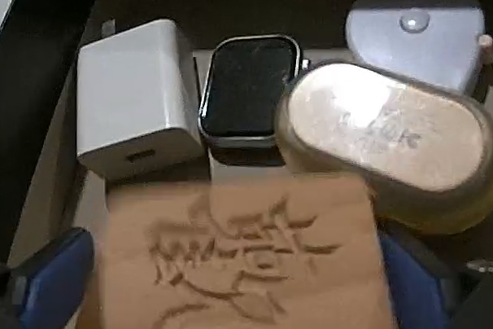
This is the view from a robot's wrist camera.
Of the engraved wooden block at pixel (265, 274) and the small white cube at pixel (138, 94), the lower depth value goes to the engraved wooden block.
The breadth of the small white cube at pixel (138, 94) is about 4.6 centimetres.
